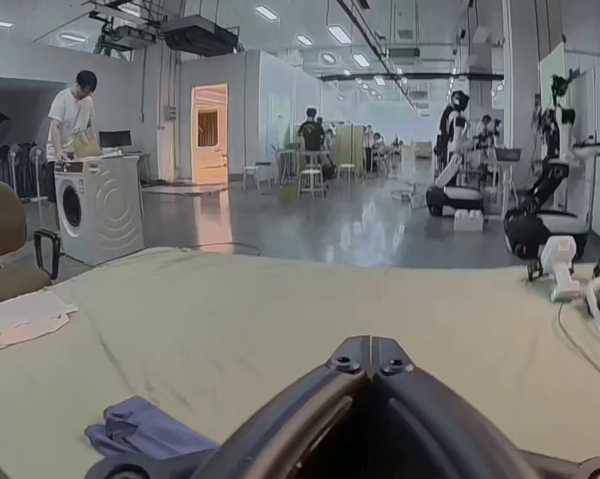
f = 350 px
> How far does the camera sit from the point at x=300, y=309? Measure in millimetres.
~961 millimetres
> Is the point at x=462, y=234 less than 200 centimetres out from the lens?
No
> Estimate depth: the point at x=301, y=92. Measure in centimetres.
~756 centimetres
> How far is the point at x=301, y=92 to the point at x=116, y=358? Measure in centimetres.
~774 centimetres
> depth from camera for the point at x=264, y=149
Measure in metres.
~7.17 metres
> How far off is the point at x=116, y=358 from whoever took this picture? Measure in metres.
~0.72 metres
